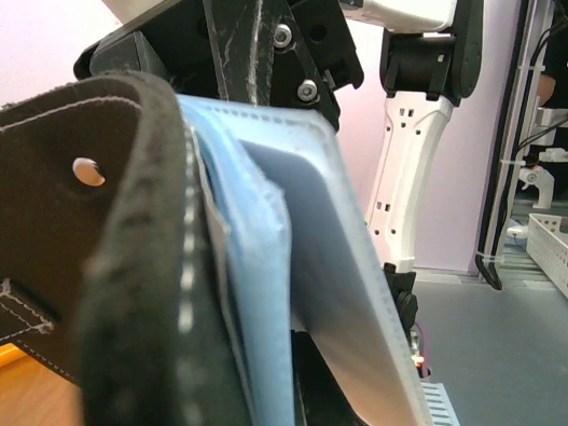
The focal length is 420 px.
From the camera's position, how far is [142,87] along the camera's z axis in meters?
0.067

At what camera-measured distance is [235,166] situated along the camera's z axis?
0.203 ft

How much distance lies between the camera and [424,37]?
428 mm

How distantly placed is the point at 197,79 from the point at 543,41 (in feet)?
2.294

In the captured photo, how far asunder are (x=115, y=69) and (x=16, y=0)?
0.791m

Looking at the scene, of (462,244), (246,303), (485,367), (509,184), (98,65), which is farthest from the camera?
(462,244)

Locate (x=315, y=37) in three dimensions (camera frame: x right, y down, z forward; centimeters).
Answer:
(1.2, -6.7, 15.9)

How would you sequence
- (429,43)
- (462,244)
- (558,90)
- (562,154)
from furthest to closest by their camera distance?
(562,154) → (462,244) → (558,90) → (429,43)

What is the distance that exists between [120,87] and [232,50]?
5.4 cm

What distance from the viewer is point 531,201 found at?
1.234 m

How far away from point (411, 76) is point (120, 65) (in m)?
0.372

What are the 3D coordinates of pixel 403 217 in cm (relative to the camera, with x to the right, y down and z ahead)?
(12.8, 0.4, 45.8)

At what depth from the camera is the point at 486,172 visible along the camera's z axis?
0.761 meters

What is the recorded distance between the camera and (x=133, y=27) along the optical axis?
141 mm

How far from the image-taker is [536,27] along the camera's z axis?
0.662m

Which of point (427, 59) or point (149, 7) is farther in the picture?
point (427, 59)

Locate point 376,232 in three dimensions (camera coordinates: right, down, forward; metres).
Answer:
(0.102, 0.021, 0.471)

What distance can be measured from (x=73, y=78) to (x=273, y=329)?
0.835 metres

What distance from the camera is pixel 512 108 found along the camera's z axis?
703 millimetres

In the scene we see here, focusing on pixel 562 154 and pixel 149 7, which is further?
pixel 562 154

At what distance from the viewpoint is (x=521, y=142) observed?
0.720m

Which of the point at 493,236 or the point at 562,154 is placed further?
the point at 562,154
